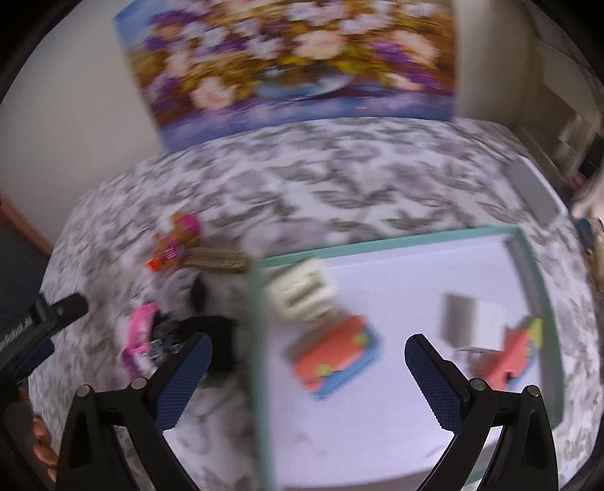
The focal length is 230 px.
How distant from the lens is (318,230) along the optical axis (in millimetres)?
244

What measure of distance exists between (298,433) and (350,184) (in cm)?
27.1

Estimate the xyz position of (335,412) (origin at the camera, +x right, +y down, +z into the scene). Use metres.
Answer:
(0.024, 0.120, 0.162)

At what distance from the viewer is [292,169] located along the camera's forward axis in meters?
0.29

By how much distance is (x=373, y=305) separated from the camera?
19.8 centimetres

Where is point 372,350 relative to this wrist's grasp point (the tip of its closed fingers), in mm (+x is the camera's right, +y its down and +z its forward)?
(50, 28, 35)

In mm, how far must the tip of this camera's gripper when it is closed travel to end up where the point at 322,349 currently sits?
50

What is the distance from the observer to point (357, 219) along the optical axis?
24.5cm

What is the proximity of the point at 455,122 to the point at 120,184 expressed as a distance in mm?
756

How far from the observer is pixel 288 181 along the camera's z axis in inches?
11.21

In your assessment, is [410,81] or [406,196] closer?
[406,196]

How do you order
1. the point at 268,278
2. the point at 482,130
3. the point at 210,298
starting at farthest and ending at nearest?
the point at 482,130 > the point at 210,298 > the point at 268,278

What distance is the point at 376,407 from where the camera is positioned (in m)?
0.16

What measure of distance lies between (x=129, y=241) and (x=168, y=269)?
13.2 cm

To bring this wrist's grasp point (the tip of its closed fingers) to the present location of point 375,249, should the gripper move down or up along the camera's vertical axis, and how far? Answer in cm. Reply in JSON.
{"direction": "up", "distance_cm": 5.1}

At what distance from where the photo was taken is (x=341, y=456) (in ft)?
0.47

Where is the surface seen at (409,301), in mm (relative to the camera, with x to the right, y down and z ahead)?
(94, 33, 194)

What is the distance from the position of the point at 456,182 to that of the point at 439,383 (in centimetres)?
28.1

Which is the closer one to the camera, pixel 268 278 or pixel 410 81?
pixel 268 278

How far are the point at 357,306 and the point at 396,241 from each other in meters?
0.07

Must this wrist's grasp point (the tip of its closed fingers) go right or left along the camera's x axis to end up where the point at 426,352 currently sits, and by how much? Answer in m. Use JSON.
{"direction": "right", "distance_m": 0.049}

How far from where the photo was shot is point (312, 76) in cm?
28.8

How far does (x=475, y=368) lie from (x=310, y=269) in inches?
6.99

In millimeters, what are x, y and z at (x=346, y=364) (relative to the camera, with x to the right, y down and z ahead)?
(30, 74, 162)

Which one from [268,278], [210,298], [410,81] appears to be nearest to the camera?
[268,278]

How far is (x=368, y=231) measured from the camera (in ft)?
0.77

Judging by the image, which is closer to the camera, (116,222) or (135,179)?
(116,222)
